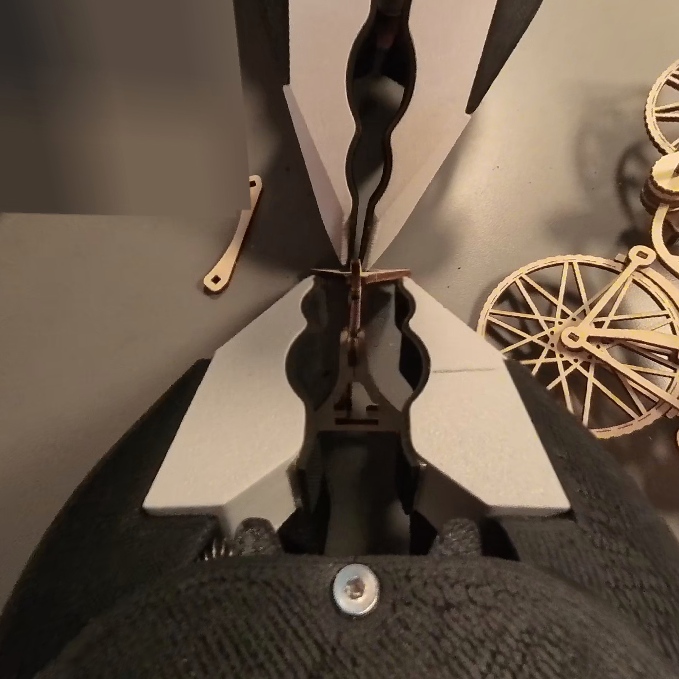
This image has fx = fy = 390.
Prompt: Say which is nearer to the lens: pixel (344, 429) or the grey table at (44, 355).
Response: pixel (344, 429)

Prompt: Tell me how far into the scene the small wooden sub-assembly at (354, 355) sits, measured from the camera. [centimeters]
Response: 14.7 centimetres

Prompt: Is pixel (381, 471) nearer the camera than pixel (179, 437), or is it the reverse?
Response: pixel (179, 437)

Prompt: How far away does pixel (310, 403) sit from the point where this was shot in centimeters?
Response: 14.3 centimetres

Prompt: Which of the two, pixel (185, 330) or pixel (328, 57), is further from the camera?
Response: pixel (185, 330)

Prompt: What distance is pixel (285, 126) from the camera at in centimeters?
Response: 18.4 centimetres

Prompt: In three-dimensional space, how far apart are the small wooden sub-assembly at (354, 355) and the grey table at (44, 355) in centimeters?
Response: 12.4 centimetres

